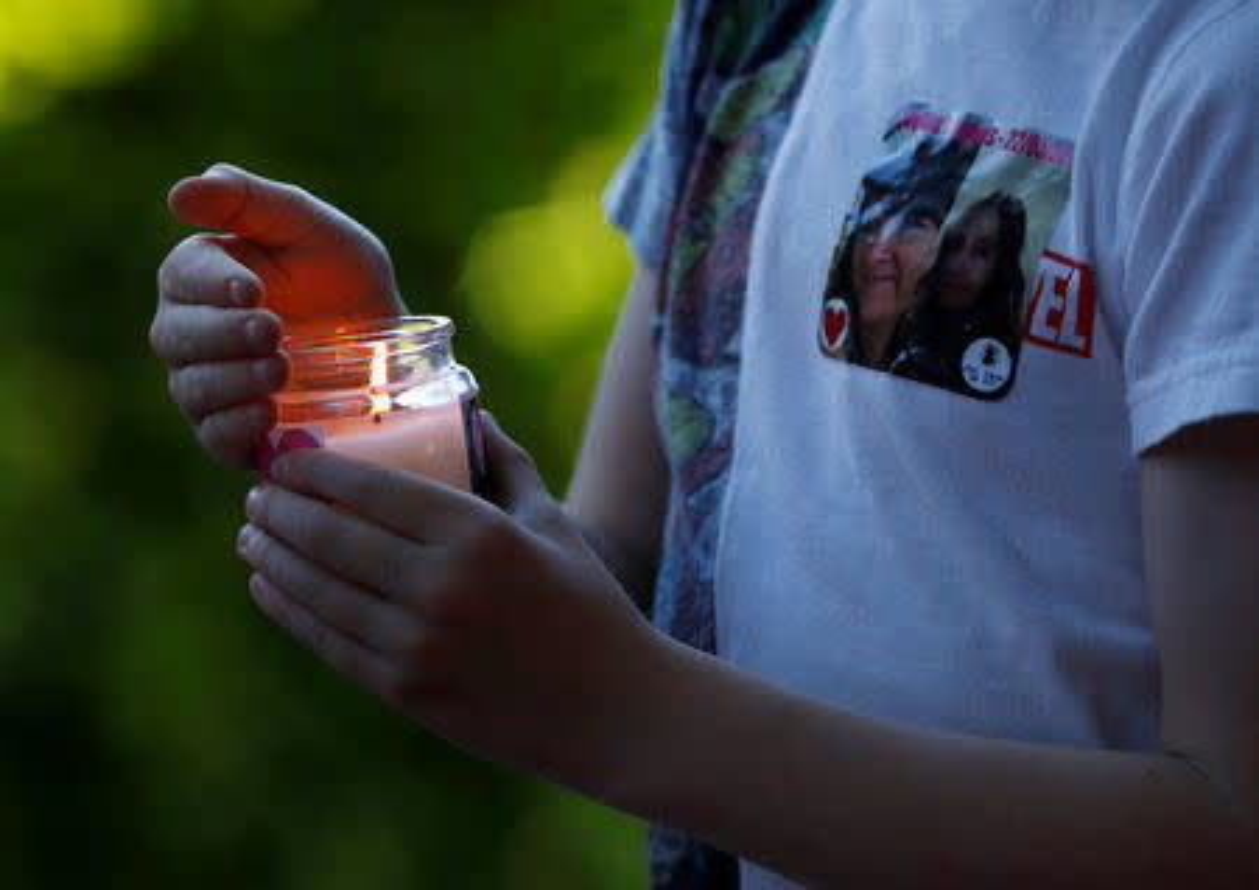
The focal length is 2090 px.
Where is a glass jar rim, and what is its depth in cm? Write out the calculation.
Pixel: (376, 334)
Edges: (281, 342), (451, 326)
Size in the image = sqrt((451 - 281)^2 + (342 - 326)^2) = 171 px
True size ≈ 5.7 cm
Distance from the camera = focal length * true size / size in the image = 2090 * 5.7 / 171 = 69.7 cm
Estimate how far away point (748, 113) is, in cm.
83.8
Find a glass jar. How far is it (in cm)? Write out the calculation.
Pixel: (381, 401)
Edges: (286, 384), (479, 418)
Size in the image = sqrt((479 - 286)^2 + (418 - 384)^2) = 196 px
True size ≈ 6.3 cm
Distance from the camera = focal length * true size / size in the image = 2090 * 6.3 / 196 = 67.2 cm
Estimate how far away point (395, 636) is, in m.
0.61
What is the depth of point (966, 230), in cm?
68.6
